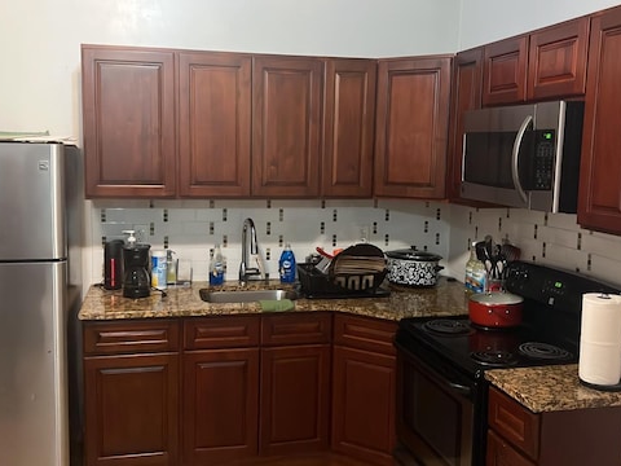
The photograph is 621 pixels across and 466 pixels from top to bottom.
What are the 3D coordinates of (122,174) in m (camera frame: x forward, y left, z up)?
(3.25, 0.94, 0.29)

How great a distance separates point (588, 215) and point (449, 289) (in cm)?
145

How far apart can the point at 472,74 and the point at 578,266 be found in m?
1.04

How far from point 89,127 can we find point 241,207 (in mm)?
979

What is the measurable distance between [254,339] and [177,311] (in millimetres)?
403

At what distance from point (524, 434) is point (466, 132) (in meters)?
1.49

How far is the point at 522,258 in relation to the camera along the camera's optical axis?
3.34 m

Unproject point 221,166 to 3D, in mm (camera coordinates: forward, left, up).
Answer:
(3366, 458, 344)

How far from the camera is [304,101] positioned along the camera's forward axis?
3426mm

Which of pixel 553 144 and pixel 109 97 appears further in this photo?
pixel 109 97

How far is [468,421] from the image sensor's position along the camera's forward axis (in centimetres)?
254

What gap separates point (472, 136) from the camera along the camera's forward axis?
3.09m

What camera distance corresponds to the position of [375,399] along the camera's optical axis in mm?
3268

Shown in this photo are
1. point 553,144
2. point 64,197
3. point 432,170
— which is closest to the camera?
point 553,144

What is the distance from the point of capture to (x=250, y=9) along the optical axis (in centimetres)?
362

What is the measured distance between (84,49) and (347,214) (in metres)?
1.72

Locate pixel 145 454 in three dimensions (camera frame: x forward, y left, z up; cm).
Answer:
(316, 80, -108)

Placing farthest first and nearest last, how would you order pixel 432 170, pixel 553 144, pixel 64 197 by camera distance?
pixel 432 170, pixel 64 197, pixel 553 144

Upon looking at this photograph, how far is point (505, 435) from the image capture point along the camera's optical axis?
2.36 meters

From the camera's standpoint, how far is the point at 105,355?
120 inches

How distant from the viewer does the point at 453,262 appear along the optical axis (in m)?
4.06

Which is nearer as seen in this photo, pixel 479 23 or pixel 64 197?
pixel 64 197
